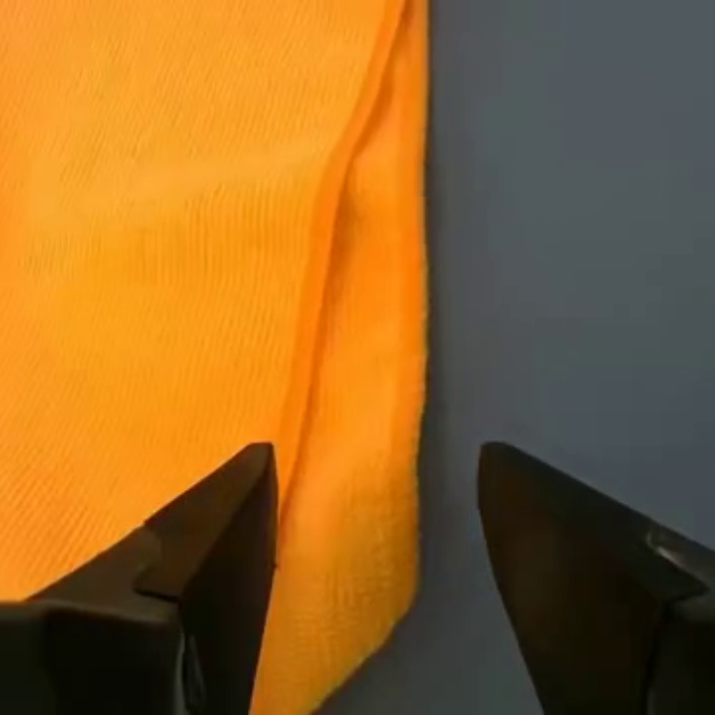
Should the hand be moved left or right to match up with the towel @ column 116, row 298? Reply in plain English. Left, I think.
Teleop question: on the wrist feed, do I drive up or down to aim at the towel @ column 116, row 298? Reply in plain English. The gripper should go up.
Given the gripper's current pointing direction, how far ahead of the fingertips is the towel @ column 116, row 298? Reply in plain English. Close to 0.058 meters.
